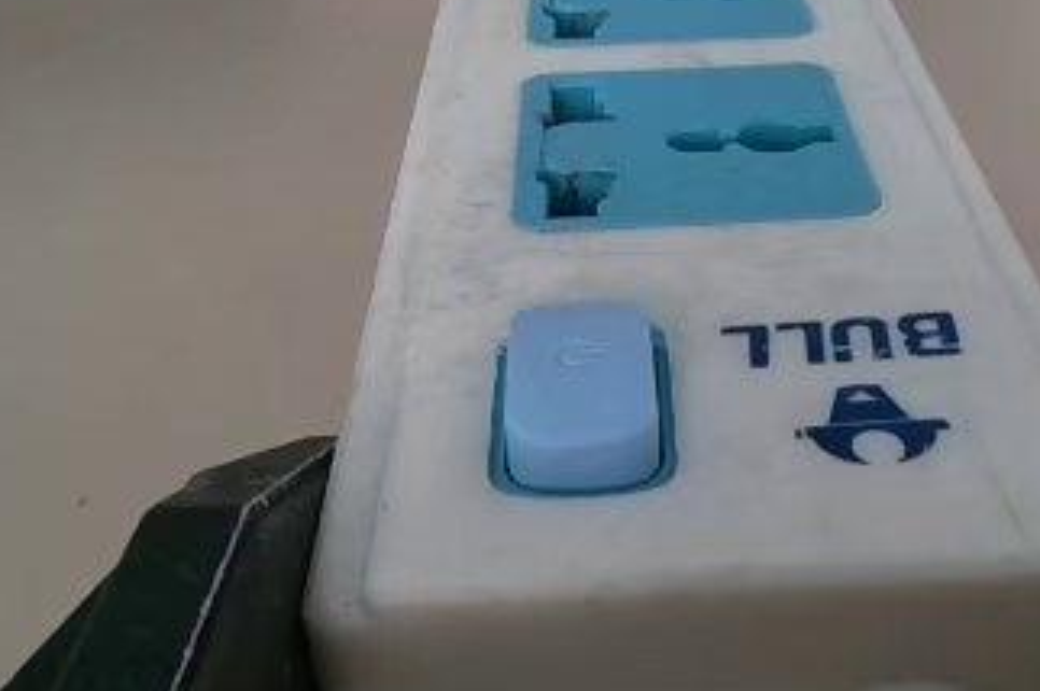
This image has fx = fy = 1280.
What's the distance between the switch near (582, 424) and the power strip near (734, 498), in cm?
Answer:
1.1 cm
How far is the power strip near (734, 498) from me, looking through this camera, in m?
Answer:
0.080 m
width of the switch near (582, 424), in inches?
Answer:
0.4 in
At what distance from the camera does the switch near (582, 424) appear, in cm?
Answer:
8.3 cm
